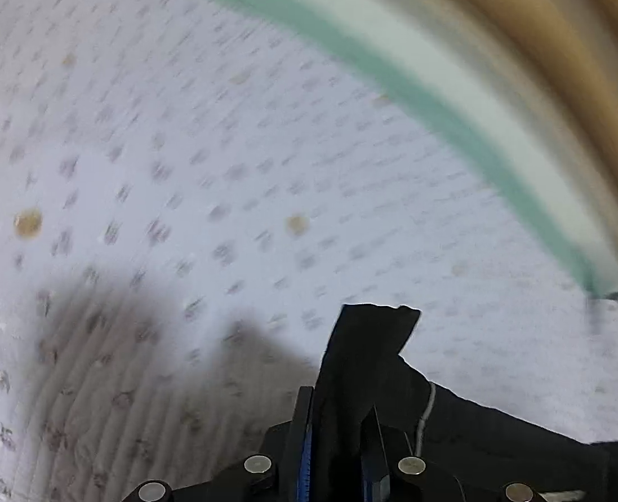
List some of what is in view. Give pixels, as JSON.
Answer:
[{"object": "black garment", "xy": [504, 444]}]

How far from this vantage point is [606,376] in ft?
1.745

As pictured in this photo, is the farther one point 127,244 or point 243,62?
point 243,62

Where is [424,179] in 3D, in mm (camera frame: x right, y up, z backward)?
(153, 100, -444)

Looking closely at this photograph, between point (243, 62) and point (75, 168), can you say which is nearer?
point (75, 168)

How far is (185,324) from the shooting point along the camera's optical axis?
0.205m

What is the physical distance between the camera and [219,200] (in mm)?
262

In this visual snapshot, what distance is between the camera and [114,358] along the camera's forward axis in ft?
0.559

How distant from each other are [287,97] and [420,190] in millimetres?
203

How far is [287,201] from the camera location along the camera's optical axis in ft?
0.981

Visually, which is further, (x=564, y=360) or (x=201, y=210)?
(x=564, y=360)

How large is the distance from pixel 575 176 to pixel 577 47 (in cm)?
29.9

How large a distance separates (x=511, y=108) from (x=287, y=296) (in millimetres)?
550

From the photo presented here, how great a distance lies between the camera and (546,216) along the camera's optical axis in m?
0.644

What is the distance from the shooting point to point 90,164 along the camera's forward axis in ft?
0.706

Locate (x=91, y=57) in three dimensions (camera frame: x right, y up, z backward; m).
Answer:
(-0.217, 0.199, -0.255)

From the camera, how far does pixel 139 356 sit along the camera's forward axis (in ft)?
0.590

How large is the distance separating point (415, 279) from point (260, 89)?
0.264 meters
